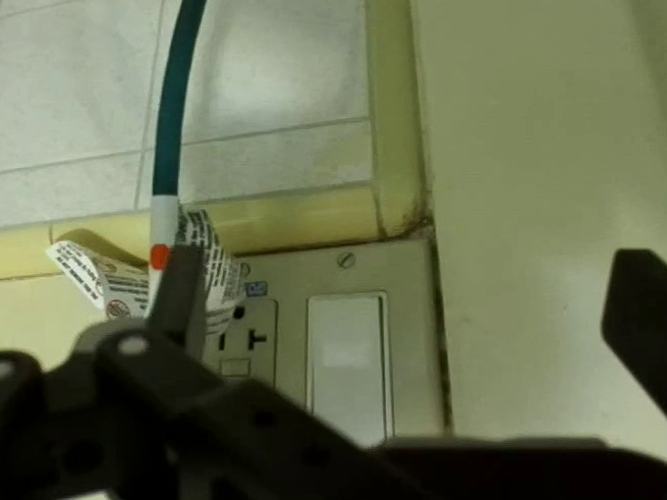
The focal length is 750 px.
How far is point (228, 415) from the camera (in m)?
0.091
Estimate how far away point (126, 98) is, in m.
0.373
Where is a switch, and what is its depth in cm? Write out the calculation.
Position in the image: (346, 355)
Opposite edges: (308, 371), (389, 368)
Apparent span = √((389 − 308)² + (371 − 368)²) = 81 px
Real span ≈ 3.1 cm
Depth = focal length × real span / apparent span = 750 × 3.1 / 81 = 28.7 cm
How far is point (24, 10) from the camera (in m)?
0.432
